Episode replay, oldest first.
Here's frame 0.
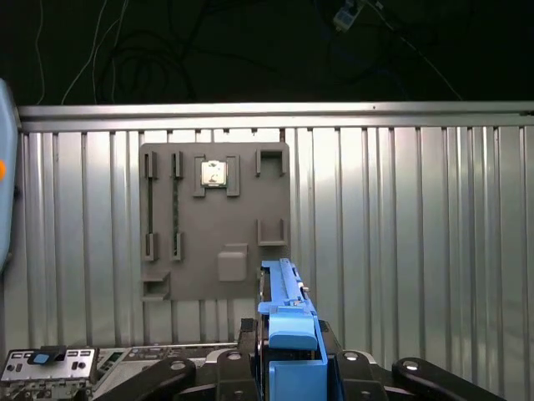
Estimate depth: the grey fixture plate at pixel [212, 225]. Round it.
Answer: It's 18 in away.
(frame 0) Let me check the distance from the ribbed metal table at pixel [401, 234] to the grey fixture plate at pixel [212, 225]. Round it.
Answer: My estimate is 11 in.
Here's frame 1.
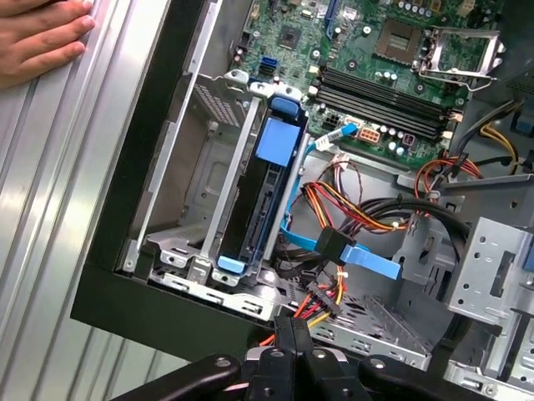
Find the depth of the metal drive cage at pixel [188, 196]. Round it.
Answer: Estimated at 15 in.
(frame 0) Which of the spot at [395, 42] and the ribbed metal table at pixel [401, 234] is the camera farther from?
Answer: I think the spot at [395, 42].
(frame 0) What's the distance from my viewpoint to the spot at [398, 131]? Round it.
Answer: The depth is 19 in.
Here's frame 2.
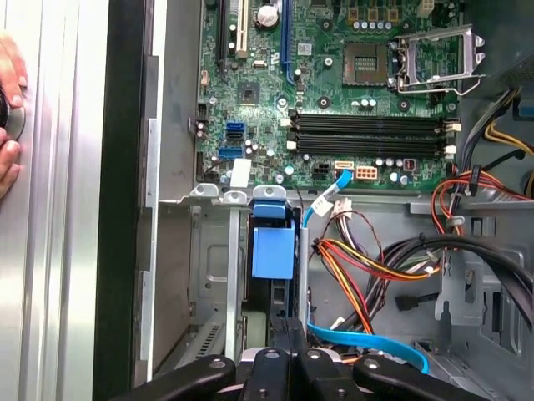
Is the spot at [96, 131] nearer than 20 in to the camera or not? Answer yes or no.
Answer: yes
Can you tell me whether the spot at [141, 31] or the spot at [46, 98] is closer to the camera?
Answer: Pretty sure it's the spot at [141, 31].
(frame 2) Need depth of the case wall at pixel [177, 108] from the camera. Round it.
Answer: It's 11 in away.
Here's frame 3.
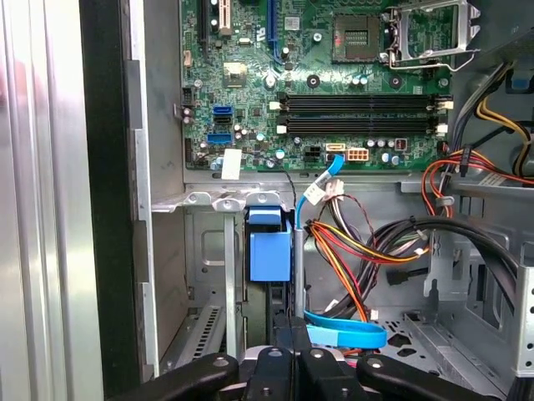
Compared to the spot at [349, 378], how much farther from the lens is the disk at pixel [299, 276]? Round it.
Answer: Close to 4 in.
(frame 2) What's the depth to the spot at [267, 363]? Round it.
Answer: Its depth is about 4 in.
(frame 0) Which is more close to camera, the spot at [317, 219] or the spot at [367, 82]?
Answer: The spot at [317, 219] is closest.
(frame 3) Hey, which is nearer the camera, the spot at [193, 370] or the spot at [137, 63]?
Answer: The spot at [193, 370], I think.
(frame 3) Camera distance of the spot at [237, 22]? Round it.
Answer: Somewhere near 12 in.
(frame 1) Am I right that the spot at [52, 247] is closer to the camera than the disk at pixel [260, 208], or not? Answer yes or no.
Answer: no
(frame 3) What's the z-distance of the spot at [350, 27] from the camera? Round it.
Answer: About 12 in.
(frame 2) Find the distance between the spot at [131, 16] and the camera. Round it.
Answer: Depth: 6 in.
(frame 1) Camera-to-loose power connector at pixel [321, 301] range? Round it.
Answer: Looks like 8 in.
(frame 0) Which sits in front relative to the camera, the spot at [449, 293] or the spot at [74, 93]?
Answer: The spot at [449, 293].
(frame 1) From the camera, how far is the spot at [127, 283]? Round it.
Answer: Estimated at 8 in.
